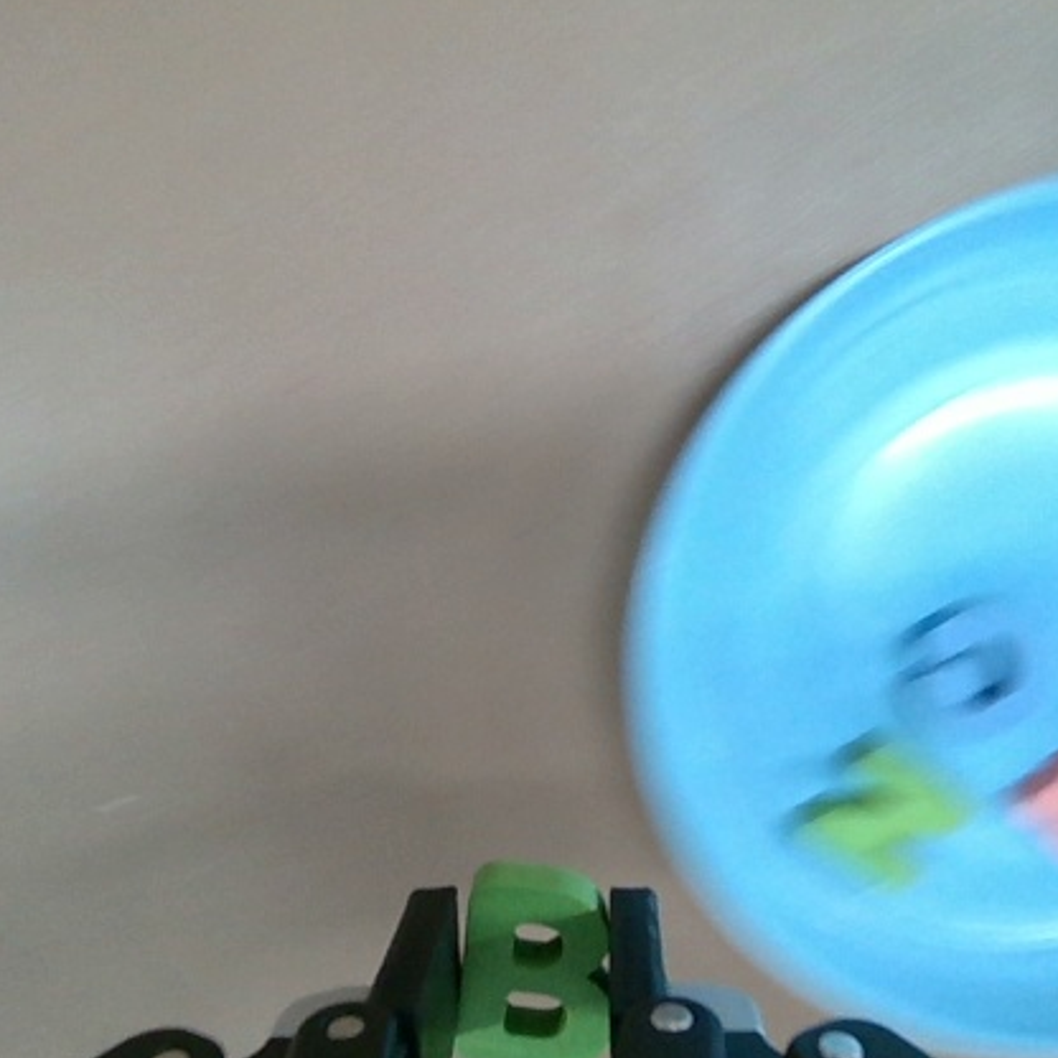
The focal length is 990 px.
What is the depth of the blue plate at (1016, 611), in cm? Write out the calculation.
Actual span: about 19.4 cm
Opposite edges: (1016, 192), (1016, 1056)
Span in the image = 1056 - 192 = 864 px
Depth = focal length * actual span / span in the image = 990 * 19.4 / 864 = 22.2 cm
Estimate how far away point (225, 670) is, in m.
0.239
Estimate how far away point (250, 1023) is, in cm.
26.0
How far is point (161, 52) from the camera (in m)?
0.209
